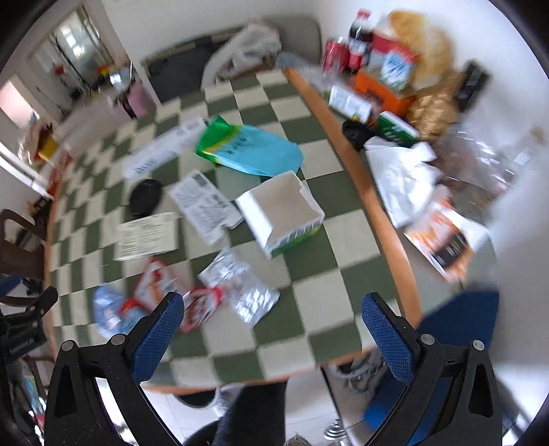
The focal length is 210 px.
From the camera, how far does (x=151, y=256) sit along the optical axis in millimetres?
330

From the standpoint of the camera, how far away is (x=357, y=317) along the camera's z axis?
274 mm

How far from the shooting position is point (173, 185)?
0.37 m

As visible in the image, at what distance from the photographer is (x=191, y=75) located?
2.668 feet

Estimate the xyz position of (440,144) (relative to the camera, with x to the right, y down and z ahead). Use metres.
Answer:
(0.294, -0.155, 0.261)

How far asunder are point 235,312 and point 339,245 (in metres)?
0.18

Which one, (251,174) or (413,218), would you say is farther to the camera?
(251,174)

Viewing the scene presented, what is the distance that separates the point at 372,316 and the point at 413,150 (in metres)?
0.31

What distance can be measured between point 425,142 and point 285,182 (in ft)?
0.84

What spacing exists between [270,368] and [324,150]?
37.9 cm

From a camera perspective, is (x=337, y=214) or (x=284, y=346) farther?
(x=337, y=214)

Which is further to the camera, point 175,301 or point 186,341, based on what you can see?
point 186,341

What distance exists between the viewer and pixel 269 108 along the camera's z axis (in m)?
0.41

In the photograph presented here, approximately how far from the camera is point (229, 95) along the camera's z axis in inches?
17.53

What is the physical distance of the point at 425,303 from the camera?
0.26 metres

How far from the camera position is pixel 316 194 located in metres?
0.34

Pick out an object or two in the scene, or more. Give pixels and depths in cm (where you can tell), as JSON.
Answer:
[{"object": "clear plastic wrapper", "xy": [240, 288]}, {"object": "torn white box", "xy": [281, 213], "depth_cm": 24.7}, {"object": "flat printed packet", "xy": [204, 206], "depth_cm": 34.2}, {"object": "green-and-blue bag", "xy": [247, 149], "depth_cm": 33.1}]

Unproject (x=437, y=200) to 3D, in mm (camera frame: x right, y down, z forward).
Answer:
(252, -50, 248)
